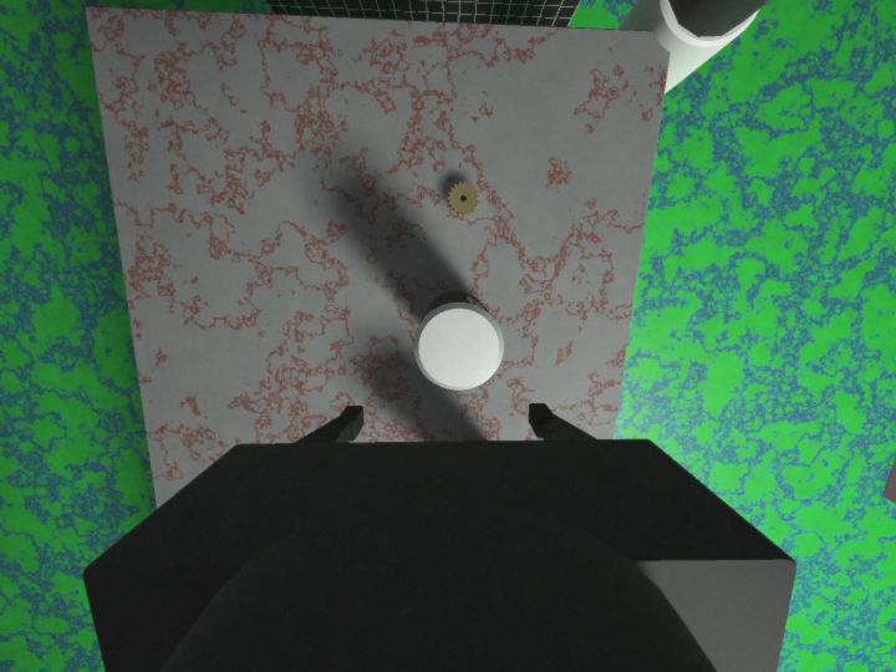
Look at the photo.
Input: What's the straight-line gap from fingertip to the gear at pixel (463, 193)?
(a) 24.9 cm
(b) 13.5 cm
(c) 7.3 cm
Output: a
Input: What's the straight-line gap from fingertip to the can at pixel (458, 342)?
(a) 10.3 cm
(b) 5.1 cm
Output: a
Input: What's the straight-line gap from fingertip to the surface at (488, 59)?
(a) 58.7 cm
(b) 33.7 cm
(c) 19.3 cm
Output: b
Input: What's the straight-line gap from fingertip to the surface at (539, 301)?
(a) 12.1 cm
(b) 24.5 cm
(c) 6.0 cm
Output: b
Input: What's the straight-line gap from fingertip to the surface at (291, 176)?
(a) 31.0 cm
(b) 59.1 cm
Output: a
